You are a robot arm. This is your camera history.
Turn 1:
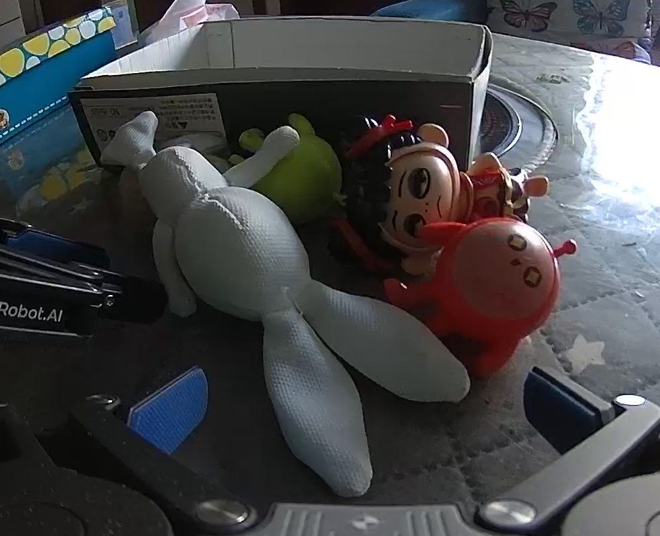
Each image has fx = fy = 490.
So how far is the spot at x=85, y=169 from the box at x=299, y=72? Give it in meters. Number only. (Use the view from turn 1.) 0.21
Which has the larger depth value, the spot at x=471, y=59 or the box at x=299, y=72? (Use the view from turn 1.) spot at x=471, y=59
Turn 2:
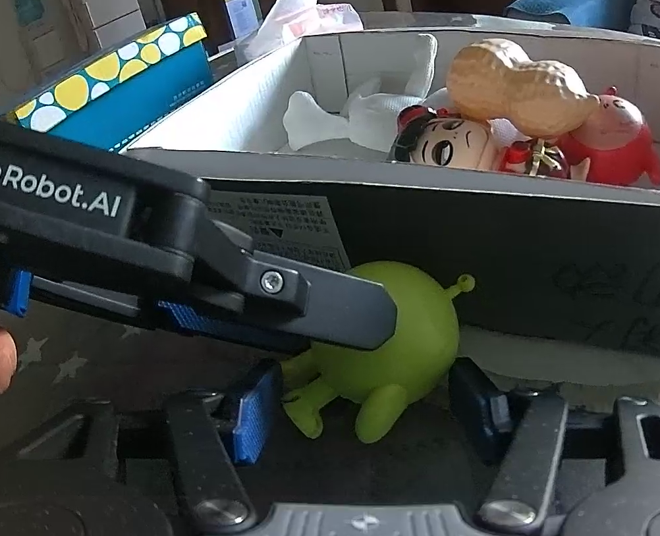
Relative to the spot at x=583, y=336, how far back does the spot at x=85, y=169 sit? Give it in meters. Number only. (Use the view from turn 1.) 0.17
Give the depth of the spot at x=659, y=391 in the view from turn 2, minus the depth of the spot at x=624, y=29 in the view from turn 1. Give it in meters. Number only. -1.10
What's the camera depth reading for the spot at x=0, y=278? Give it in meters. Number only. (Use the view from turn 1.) 0.11
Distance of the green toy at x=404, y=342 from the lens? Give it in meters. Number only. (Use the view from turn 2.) 0.14
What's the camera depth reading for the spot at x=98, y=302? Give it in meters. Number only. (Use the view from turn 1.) 0.14
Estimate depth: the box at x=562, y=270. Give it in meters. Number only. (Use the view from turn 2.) 0.15
